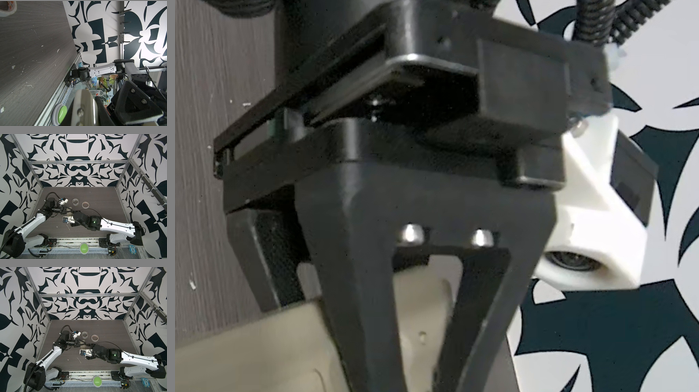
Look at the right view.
Compare the point at [502, 281] with the point at [212, 389]: which one is closer to the camera?
Answer:
The point at [212, 389]
quick q: the point at [393, 73] under 27 centimetres from the cam?
Answer:
Yes
camera to the point at [642, 388] distance pls
Answer in cm. Round it. Spell it out.
Answer:
Sixty-eight centimetres
Depth reading at the point at [574, 352] (cm)? Round it. Spell it out.
Answer:
Seventy-two centimetres
How far is the point at [642, 388] to the point at [212, 389] (cm)? Round it. Spell it out.
Answer:
Sixty-five centimetres
